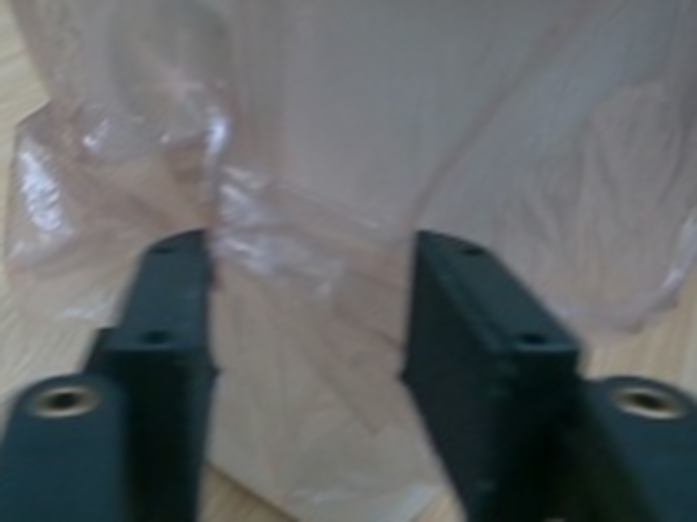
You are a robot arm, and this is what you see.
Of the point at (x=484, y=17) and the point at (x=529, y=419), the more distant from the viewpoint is the point at (x=484, y=17).
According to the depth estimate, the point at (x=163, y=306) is 8.5cm from the camera.
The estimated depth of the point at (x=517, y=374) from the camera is 7.9cm.
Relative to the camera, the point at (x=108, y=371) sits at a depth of 7.5cm.
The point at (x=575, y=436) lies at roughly 7.9cm from the camera.
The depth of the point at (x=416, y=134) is 12.3cm.
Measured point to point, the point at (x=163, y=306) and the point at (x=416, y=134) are 5.8cm apart.
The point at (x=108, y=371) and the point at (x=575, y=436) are 5.1cm apart.
